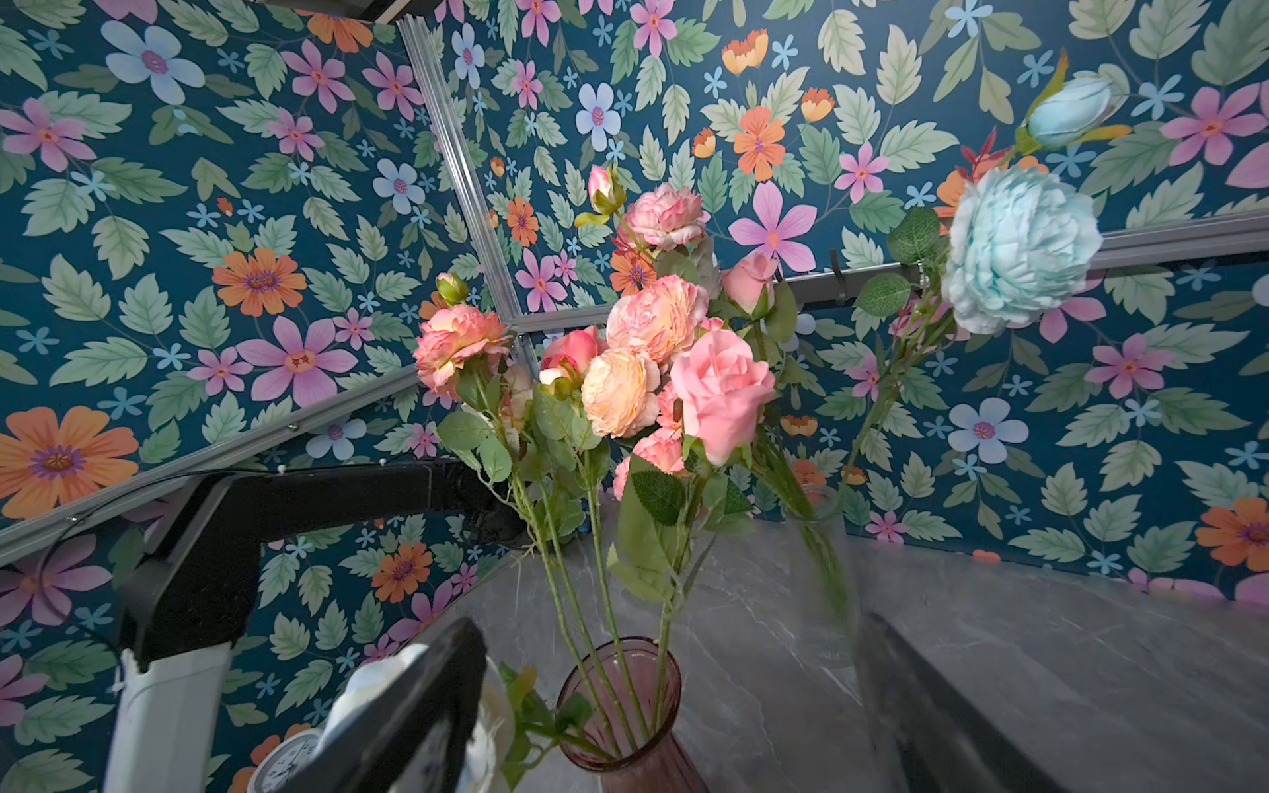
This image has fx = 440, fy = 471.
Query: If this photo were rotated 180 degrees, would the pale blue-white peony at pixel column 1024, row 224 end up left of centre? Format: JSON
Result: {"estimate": "yes"}
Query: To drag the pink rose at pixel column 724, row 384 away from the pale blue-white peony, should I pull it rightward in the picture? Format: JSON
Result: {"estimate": "no"}
